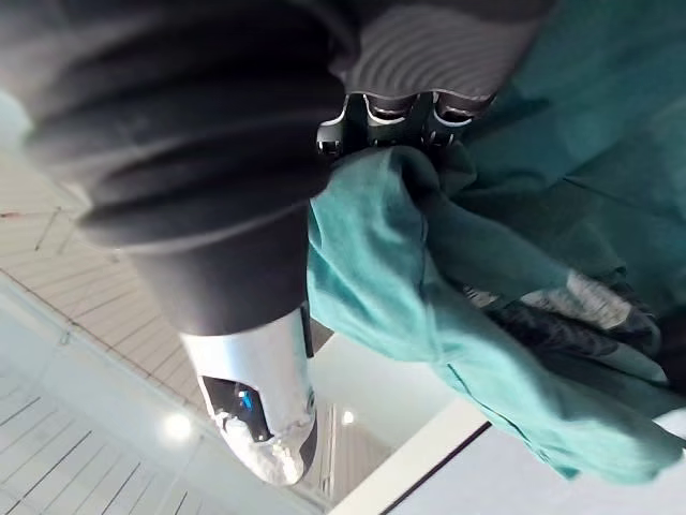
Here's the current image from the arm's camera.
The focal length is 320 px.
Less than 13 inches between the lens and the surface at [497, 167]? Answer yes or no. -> Yes
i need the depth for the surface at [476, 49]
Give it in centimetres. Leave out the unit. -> 6.3
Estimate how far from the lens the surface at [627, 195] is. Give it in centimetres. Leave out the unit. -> 16.1
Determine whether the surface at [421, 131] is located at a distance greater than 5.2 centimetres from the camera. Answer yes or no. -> Yes
